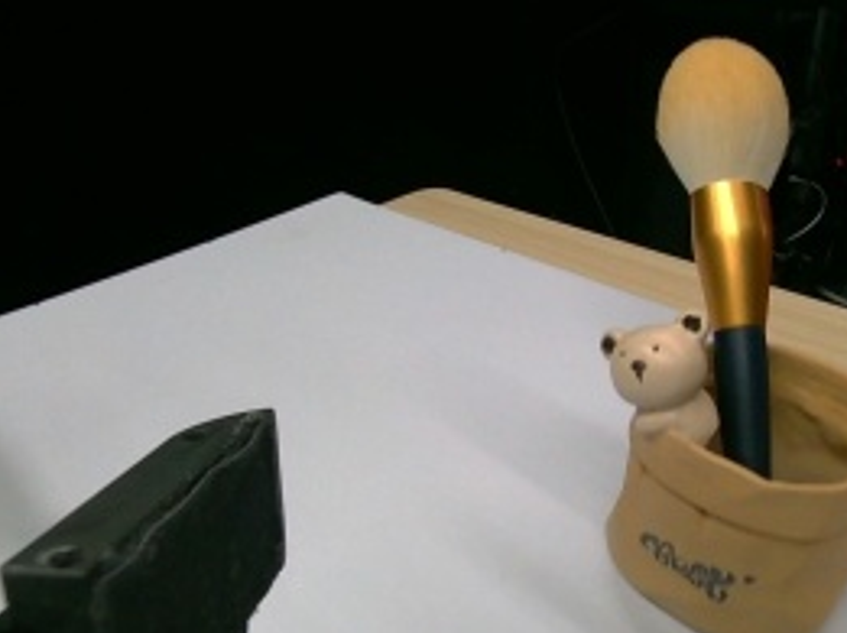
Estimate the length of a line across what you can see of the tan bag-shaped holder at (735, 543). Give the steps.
Actual span ≈ 9.5 cm
Opposite edges: (692, 627), (806, 358)
Span in pixels = √((806 - 692)² + (627 - 358)²) = 292 px
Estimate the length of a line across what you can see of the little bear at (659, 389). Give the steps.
Actual span ≈ 3.0 cm
Opposite edges: (654, 325), (662, 428)
Span in pixels = √((662 - 654)² + (428 - 325)²) = 103 px
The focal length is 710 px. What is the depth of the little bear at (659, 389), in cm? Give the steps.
Distance = focal length × actual span / span in pixels = 710 × 3.0 / 103 = 20.7 cm
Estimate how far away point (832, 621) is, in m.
0.236
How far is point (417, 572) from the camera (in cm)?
26.5
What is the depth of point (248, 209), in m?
0.936
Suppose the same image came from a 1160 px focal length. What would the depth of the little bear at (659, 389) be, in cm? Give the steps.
Distance = focal length × actual span / span in pixels = 1160 × 3.0 / 103 = 33.8 cm
